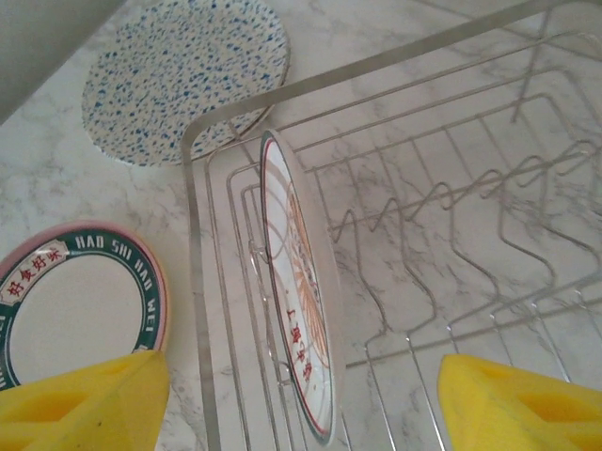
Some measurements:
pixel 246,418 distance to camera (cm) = 29.6
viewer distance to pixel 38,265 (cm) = 35.9
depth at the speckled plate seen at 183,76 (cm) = 42.6
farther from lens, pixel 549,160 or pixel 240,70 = pixel 240,70
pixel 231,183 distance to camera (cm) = 37.8
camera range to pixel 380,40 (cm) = 40.3
